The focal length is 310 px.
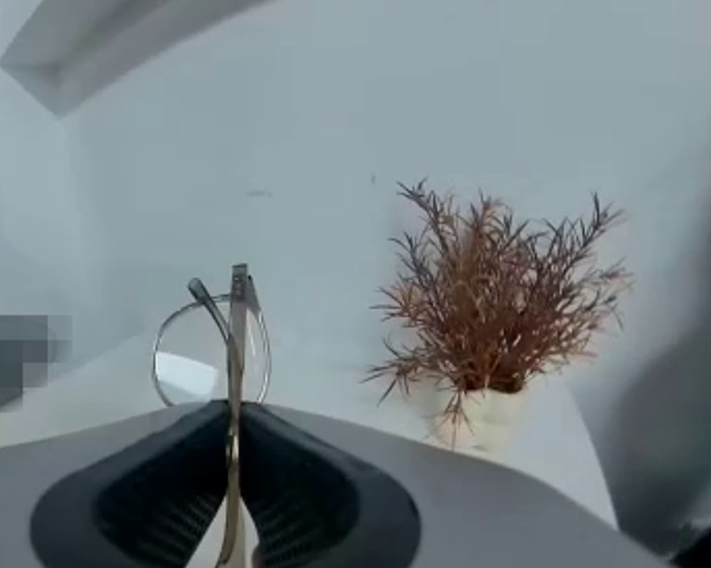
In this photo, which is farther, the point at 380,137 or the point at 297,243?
the point at 297,243

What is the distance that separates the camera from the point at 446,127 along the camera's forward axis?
1.165 feet

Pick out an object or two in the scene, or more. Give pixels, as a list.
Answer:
- glasses (202, 347)

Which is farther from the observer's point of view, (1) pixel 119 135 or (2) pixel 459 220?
(1) pixel 119 135

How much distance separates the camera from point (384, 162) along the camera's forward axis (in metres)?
0.38

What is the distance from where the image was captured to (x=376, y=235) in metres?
0.42

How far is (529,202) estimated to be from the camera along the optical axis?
1.193ft

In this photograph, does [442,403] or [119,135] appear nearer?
[442,403]

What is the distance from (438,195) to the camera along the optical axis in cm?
38.5

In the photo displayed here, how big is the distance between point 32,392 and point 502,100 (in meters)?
0.81

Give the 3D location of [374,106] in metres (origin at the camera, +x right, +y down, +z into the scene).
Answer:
(0.034, -0.215, 0.362)

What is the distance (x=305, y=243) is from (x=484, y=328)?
255 millimetres

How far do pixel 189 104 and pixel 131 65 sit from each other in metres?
0.19

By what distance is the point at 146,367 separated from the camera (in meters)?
0.46

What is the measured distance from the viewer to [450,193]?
0.38m

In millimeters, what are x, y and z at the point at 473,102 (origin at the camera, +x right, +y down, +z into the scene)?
(147, -200, 339)

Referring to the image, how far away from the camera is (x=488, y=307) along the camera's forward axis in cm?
30.4

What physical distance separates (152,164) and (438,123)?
1.570 ft
